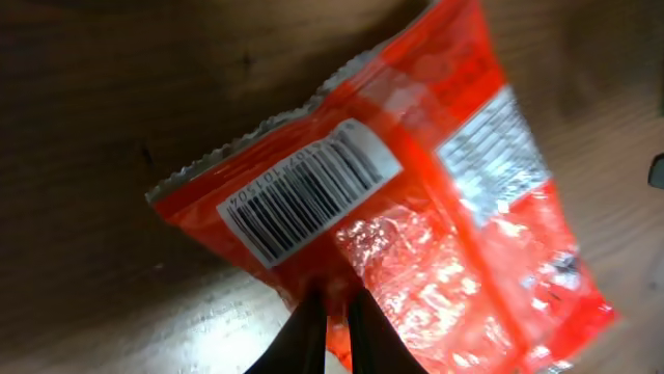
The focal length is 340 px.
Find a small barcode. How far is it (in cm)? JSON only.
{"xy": [296, 201], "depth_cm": 8.3}
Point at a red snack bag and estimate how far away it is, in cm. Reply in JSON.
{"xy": [384, 190], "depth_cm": 8.6}
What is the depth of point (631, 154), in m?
0.20
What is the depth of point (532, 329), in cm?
12.0
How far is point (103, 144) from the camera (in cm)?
8.7
